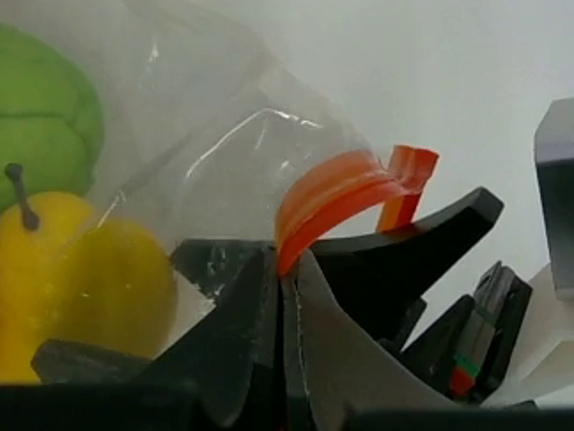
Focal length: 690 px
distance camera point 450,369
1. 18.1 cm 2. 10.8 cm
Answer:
1. 18.1 cm
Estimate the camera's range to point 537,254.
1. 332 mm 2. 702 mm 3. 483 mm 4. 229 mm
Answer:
3. 483 mm
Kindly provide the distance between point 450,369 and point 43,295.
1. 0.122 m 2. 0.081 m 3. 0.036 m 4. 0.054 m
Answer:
1. 0.122 m
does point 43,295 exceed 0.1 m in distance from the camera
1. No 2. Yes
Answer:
2. Yes
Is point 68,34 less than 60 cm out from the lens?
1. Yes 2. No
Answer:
1. Yes
